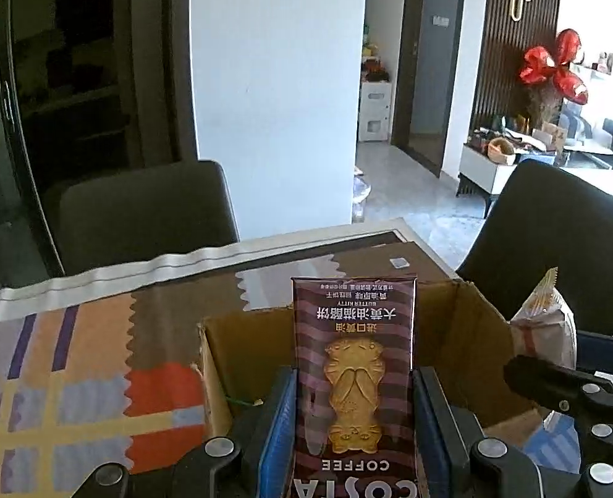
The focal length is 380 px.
[request] What's farther from the viewpoint: the spot at pixel (355, 108) or the spot at pixel (58, 92)?
A. the spot at pixel (58, 92)
B. the spot at pixel (355, 108)
[reply] A
[request] How far from the camera would you say the spot at pixel (149, 306) is?
A. 108 cm
B. 53 cm
C. 76 cm
D. 154 cm
[reply] B
[request] Could you check which is nearer to the camera, the spot at pixel (511, 164) or the spot at pixel (358, 43)?
A. the spot at pixel (511, 164)
B. the spot at pixel (358, 43)
[reply] B
[request] In three-dimensional space, how far apart are the spot at pixel (355, 108) and the spot at pixel (243, 108)?
A. 79 cm
B. 42 cm
[reply] B
[request] I want to know how far the spot at pixel (358, 43) is from the spot at pixel (513, 92).
A. 113 cm
B. 167 cm
C. 245 cm
D. 361 cm
[reply] B
[request] Need depth of the spot at pixel (513, 92) from the camera.
A. 2322 cm
B. 225 cm
C. 1067 cm
D. 491 cm
[reply] B
[request] I need the actual distance from the spot at pixel (58, 92) to the spot at pixel (149, 306), not the on-screen one.
A. 224 cm
B. 336 cm
[reply] B
[request] Need depth of the spot at pixel (243, 108) from the camera.
A. 428 cm
B. 127 cm
C. 234 cm
[reply] B
